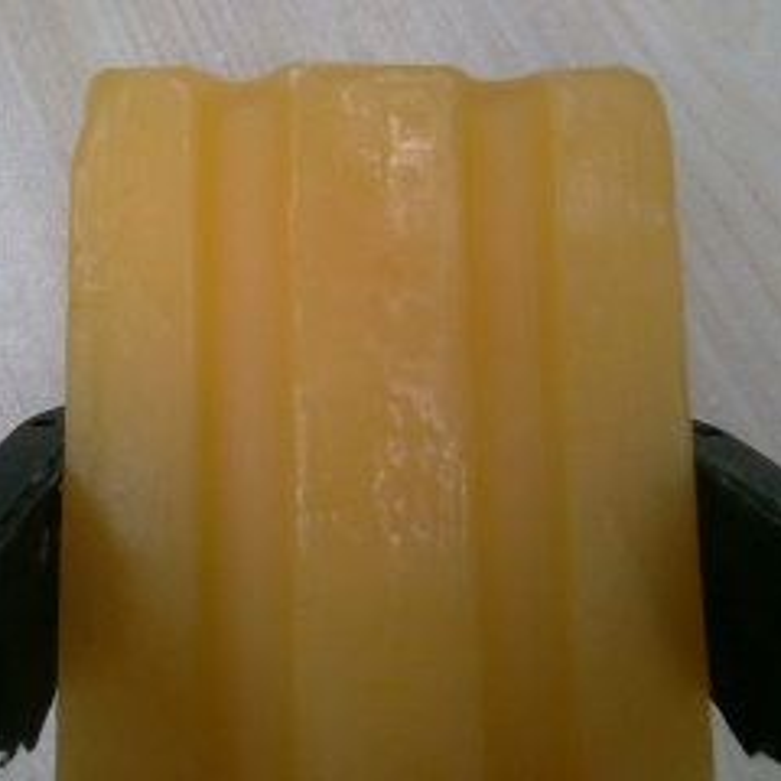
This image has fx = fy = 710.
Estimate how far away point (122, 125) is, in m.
0.075
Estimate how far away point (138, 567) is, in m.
0.073
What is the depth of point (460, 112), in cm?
7.5
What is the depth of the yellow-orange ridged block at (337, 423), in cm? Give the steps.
Actual size ≈ 6.5 cm
Opposite edges: (66, 423), (688, 423)
Size in the image = 688 − 66 = 622 px
Depth = focal length × actual size / size in the image = 710 × 6.5 / 622 = 7.4 cm
